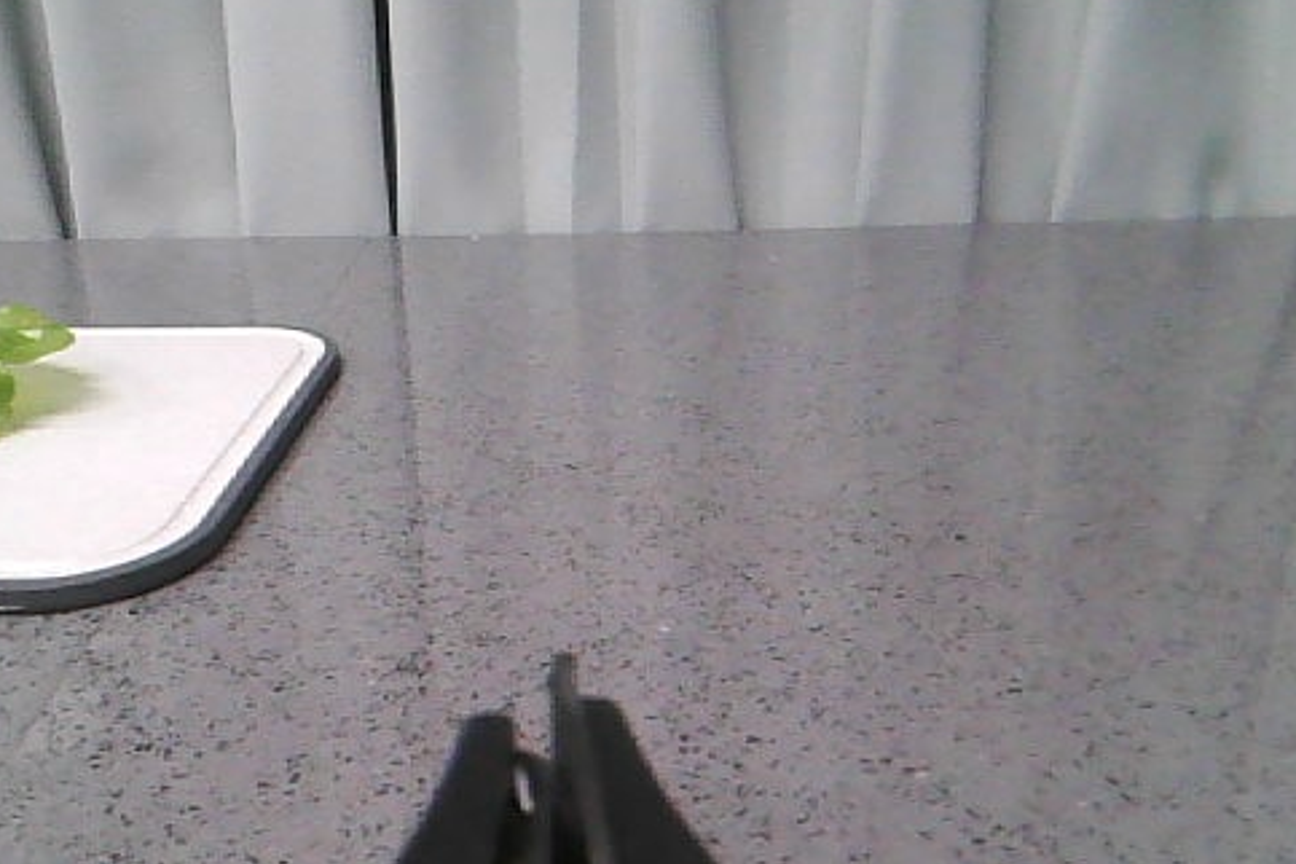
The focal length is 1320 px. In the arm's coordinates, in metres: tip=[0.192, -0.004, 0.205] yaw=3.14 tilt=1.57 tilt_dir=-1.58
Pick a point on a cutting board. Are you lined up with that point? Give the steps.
Cutting board: pixel (76, 484)
Where the gripper would land if lowered straight down: below the image
Gap right in the image ≈ -0.151 m
Gap up in the image ≈ 0.293 m
Image right, in the arm's axes = (cos(yaw), sin(yaw)) = (cos(3.14), sin(3.14)) = (-1.000, 0.002)
Image up, in the arm's axes = (-sin(yaw), cos(yaw)) = (-0.002, -1.000)
Move = gap right * image right + gap up * image up = -0.151 * (-1.000, 0.002) + 0.293 * (-0.002, -1.000) = (0.150, -0.293) m
Goal = tip + move = (0.192, -0.004) + (0.150, -0.293) = (0.342, -0.297) m
Length of the move = sqrt(0.150^2 + (-0.293)^2) = 0.329 m
Lined up (within 0.02 m)? 0.329 >= 0.02, so no
